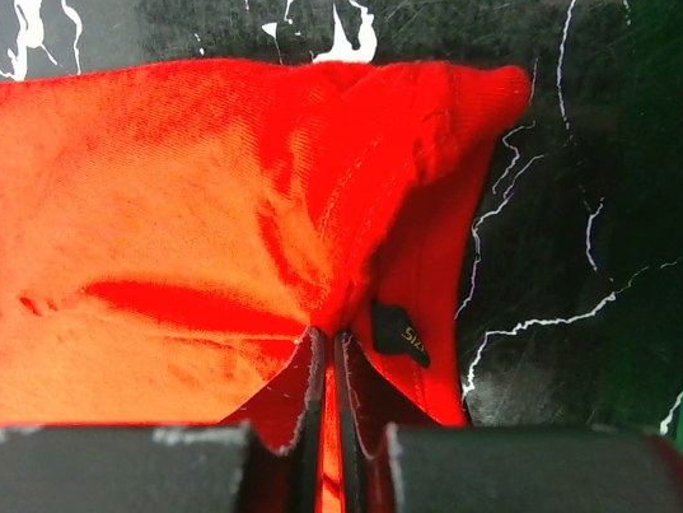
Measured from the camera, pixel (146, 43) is 14.2 cm away.
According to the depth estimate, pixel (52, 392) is 21.2 cm from the camera.
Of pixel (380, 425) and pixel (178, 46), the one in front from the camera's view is pixel (380, 425).
